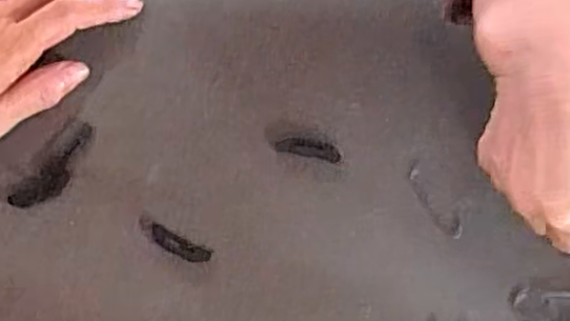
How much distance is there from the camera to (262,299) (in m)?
0.39

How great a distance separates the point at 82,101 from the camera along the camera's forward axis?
15.84 inches

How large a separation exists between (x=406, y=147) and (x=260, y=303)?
11.5 centimetres

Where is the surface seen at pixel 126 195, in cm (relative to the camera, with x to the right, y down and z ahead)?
(-8.4, 1.8, 39.4)

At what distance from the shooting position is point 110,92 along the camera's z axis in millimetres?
405

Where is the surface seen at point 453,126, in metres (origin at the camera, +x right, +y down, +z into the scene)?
(0.092, -0.018, 0.396)

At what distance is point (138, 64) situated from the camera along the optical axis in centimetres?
41.0

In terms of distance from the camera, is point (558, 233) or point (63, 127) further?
point (63, 127)

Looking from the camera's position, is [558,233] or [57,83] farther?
[57,83]

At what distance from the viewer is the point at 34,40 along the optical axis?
38.3 centimetres

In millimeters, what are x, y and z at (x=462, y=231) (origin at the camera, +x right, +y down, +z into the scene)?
(95, 38, 389)

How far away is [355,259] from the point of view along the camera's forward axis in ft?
1.28

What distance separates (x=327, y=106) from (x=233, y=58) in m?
0.06

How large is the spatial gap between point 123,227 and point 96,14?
11.8 centimetres

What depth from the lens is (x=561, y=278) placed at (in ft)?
1.26

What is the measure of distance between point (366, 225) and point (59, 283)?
16.4cm

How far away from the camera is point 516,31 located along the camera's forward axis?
1.052 feet

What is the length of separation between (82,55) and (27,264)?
11.6cm

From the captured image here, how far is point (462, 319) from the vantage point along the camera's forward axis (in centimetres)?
38.2

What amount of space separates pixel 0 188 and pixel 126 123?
74mm
